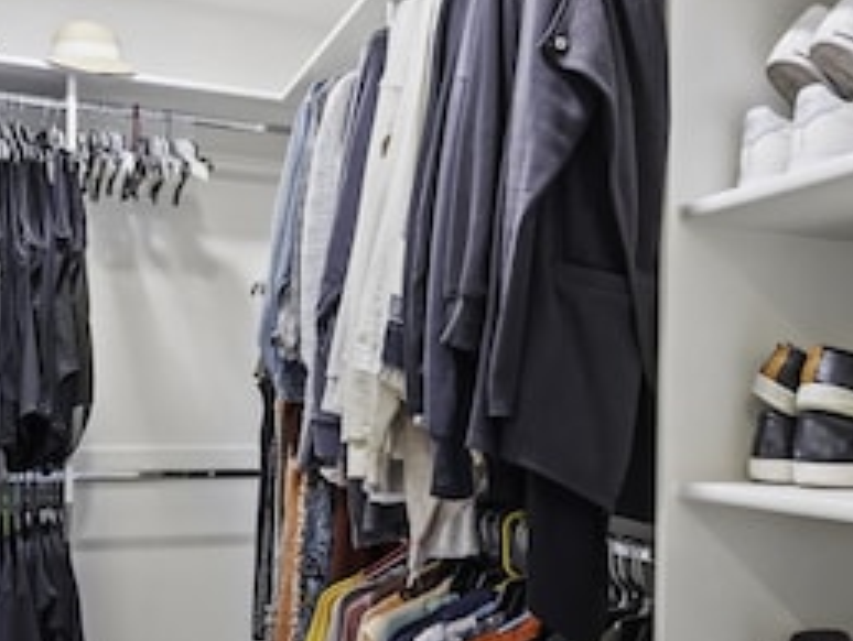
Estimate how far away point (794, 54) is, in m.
1.10
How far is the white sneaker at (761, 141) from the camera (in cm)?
108.6
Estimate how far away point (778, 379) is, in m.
1.12
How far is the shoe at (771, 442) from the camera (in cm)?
110.5
